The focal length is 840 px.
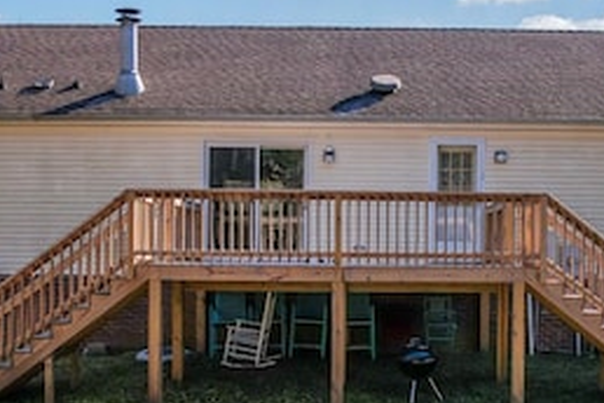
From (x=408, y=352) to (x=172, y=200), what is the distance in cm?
306

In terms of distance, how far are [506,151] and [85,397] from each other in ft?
22.1

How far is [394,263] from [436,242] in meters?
1.99

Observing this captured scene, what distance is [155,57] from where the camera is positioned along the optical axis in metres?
14.4

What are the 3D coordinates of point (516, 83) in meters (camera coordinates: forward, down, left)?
(13.29, -1.84, -3.39)

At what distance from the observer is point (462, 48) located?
15.0 meters

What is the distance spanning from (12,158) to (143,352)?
136 inches

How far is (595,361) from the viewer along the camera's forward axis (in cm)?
1126

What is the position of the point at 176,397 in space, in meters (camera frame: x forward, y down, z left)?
(9.37, 2.19, 1.39)

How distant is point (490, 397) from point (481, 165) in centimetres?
418

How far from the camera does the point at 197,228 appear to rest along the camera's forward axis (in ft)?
31.9

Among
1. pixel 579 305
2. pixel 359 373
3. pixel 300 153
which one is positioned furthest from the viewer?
pixel 300 153

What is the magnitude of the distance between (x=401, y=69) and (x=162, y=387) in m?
6.88

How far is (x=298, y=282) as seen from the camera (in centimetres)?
891

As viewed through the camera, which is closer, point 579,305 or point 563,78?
point 579,305

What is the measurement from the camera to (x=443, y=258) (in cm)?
898

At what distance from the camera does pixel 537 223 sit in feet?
28.5

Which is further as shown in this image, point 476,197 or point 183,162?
point 183,162

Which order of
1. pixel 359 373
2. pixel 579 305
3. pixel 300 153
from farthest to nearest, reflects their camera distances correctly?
pixel 300 153 > pixel 359 373 > pixel 579 305

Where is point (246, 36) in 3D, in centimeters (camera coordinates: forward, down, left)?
(1554, -290, 94)

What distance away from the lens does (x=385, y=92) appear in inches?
507

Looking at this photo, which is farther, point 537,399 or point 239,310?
point 239,310

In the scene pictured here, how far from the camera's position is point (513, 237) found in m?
8.80
